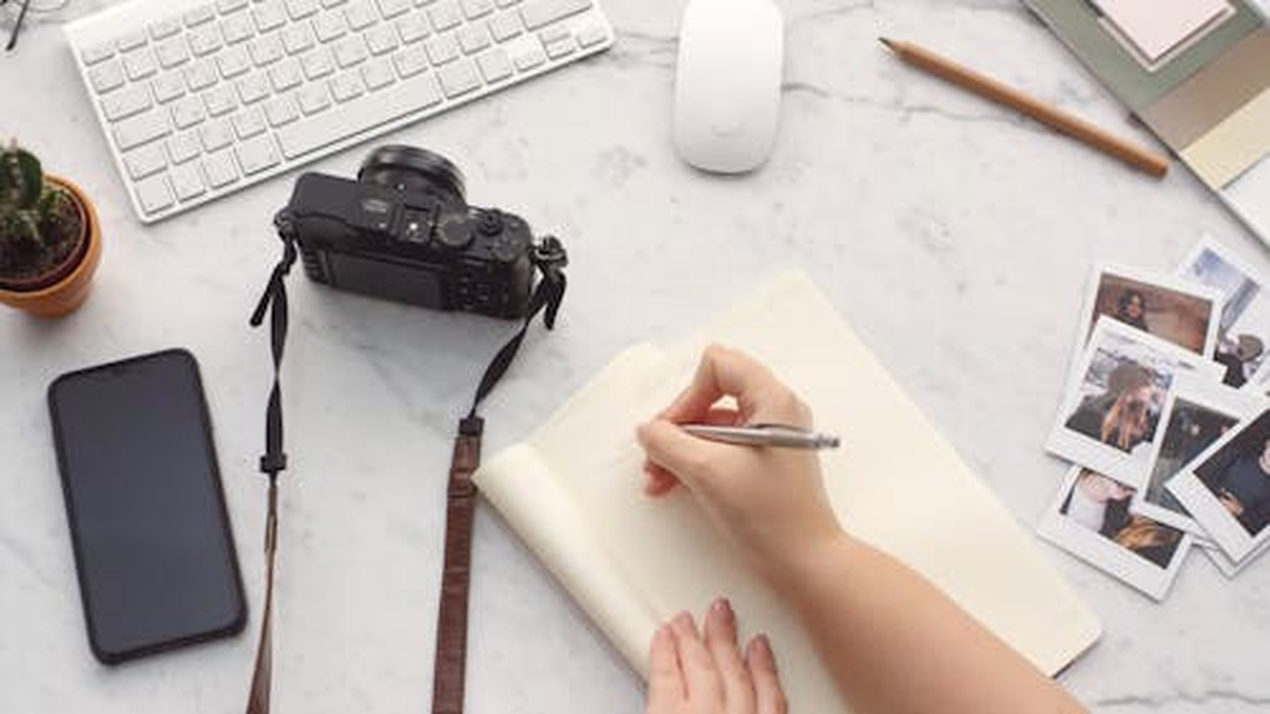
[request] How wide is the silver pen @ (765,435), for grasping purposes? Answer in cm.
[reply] About 1.0 cm, judging by the image.
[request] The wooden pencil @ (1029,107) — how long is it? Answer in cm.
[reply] Roughly 16.7 cm.
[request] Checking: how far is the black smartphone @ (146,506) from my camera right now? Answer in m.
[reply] Close to 1.066 m.
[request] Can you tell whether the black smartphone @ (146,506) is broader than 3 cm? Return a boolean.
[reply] true
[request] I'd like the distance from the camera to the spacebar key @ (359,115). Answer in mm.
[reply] Somewhere near 1124 mm.
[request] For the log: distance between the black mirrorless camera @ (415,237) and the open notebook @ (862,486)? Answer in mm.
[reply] Somewhere around 255 mm.
